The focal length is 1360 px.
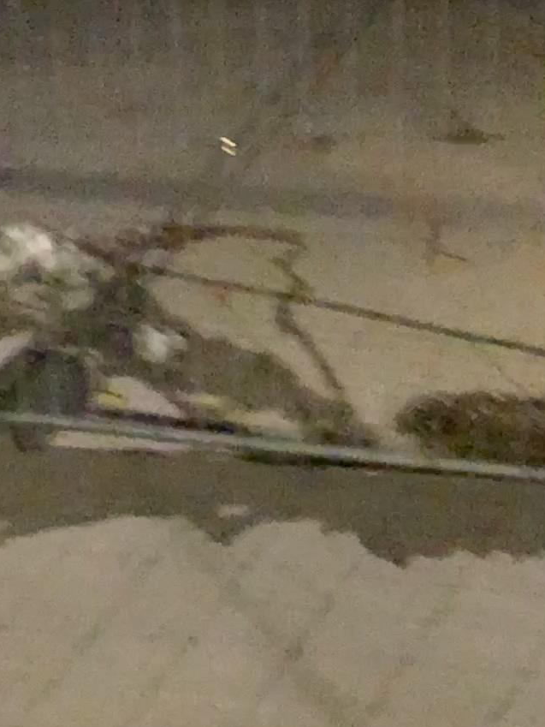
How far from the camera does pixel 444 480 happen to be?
3.31 m

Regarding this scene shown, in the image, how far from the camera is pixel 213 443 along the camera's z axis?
12.2 feet

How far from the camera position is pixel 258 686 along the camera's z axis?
99.6 inches

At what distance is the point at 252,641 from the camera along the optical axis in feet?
8.79

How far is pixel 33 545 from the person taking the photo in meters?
3.16

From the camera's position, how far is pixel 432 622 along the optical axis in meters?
2.69

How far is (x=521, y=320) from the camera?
454 cm
